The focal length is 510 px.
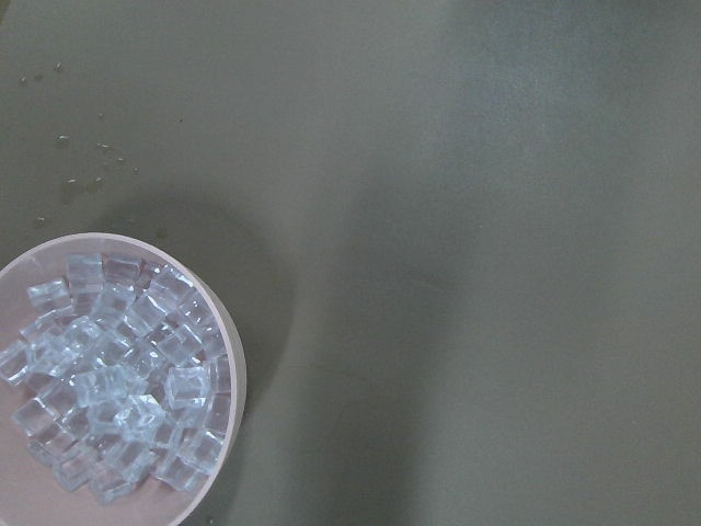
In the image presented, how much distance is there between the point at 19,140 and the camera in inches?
17.75

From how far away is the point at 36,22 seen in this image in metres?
0.460

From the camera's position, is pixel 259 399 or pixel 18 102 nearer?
pixel 259 399

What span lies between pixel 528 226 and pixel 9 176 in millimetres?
444

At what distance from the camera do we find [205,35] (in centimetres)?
43.2

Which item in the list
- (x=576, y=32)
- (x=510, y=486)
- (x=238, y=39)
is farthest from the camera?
(x=238, y=39)

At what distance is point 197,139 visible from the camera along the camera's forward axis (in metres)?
0.424

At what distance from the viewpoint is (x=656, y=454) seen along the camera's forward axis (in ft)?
1.141

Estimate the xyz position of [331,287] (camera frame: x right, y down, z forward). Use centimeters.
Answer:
(-1.6, 2.0, 39.5)

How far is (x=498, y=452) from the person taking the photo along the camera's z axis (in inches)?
14.33

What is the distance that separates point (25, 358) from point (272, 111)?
260mm

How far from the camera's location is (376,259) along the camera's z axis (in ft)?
1.283

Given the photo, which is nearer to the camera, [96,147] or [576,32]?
[576,32]

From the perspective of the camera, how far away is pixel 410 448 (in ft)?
1.226

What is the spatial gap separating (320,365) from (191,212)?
0.542ft

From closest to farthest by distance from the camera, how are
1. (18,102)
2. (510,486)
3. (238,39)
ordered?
(510,486), (238,39), (18,102)

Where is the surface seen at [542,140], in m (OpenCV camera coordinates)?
(0.143, -0.091, 0.381)

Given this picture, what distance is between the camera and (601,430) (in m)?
0.355

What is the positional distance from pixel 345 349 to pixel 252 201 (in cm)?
14.1

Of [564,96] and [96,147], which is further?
[96,147]

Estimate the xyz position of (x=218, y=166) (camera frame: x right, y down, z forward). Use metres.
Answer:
(-0.110, -0.079, 0.419)

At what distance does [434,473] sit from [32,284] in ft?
1.034

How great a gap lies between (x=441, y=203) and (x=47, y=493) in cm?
34.9
